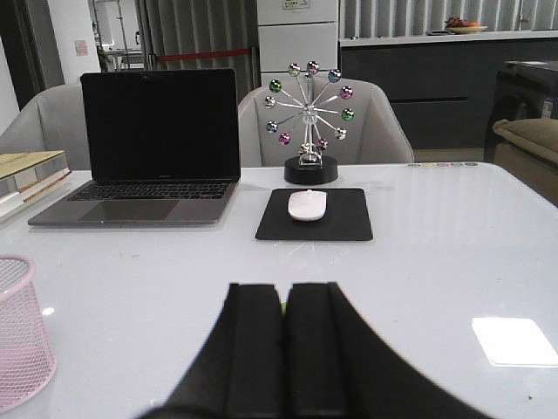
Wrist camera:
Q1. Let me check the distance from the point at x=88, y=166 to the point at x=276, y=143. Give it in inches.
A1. 22.7 inches

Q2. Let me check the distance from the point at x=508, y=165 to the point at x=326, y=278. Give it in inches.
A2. 50.4 inches

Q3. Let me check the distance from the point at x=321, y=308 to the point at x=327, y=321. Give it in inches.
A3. 0.2 inches

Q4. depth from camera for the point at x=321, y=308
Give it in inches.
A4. 4.2 inches

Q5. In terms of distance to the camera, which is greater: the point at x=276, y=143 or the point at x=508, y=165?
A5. the point at x=508, y=165

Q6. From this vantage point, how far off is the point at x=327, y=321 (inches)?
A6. 4.0 inches

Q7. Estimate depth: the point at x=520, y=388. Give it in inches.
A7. 13.4 inches

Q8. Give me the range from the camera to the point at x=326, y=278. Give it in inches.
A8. 19.9 inches

